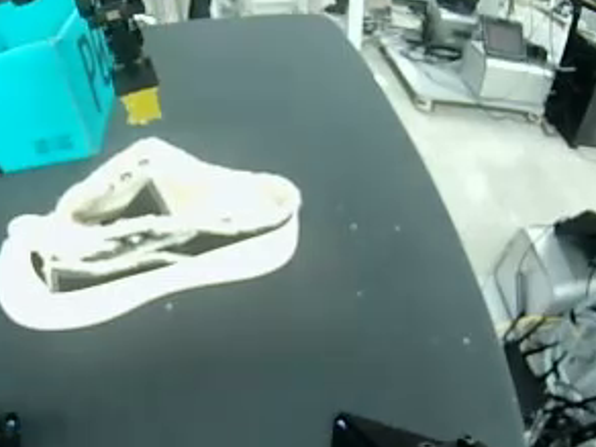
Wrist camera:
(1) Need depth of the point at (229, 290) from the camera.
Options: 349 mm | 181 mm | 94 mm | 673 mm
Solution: 349 mm
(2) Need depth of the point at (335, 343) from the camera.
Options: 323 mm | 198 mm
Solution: 323 mm
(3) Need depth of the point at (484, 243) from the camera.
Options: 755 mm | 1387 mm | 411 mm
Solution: 1387 mm
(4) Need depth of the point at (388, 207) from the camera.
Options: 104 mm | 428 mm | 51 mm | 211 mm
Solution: 428 mm
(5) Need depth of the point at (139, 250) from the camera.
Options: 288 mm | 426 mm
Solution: 288 mm
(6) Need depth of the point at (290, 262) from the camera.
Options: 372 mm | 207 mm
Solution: 372 mm
